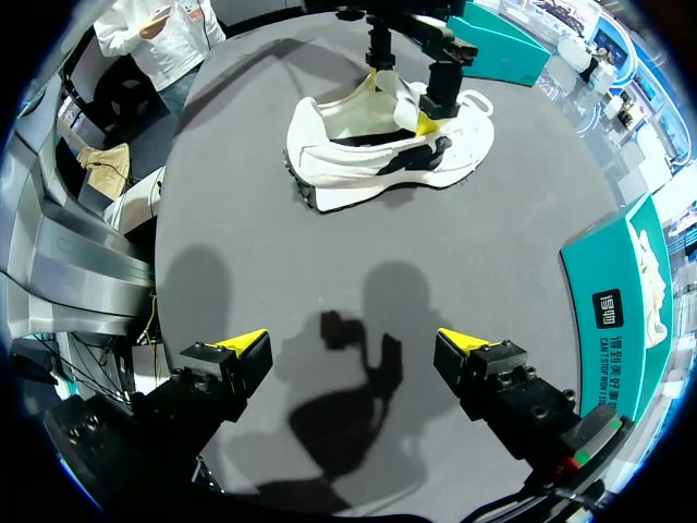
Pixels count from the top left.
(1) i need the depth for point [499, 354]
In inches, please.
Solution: 2.6
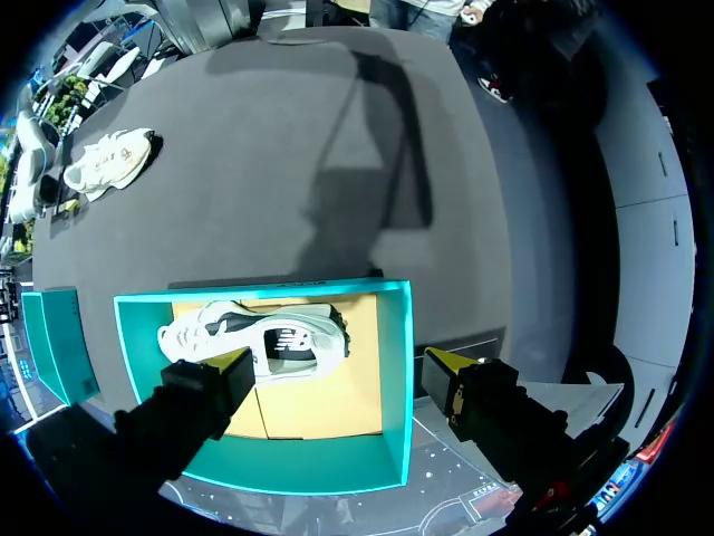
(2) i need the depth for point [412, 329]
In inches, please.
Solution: 8.9
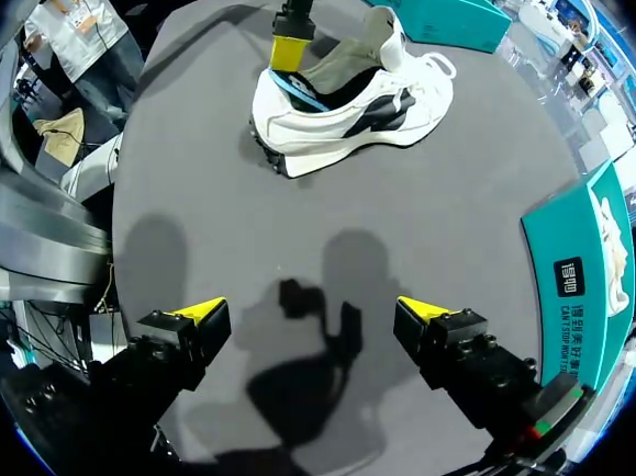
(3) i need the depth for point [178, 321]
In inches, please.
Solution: 2.7
